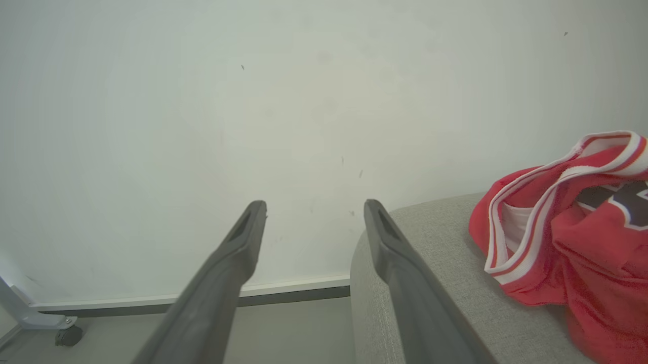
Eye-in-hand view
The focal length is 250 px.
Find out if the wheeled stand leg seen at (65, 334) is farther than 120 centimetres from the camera No
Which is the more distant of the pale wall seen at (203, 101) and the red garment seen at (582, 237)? pale wall
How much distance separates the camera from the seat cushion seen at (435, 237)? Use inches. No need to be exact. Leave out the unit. 12
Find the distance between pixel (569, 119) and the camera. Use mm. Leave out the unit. 430
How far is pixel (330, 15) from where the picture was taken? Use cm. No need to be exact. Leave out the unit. 40
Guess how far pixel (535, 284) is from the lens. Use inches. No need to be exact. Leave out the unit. 7
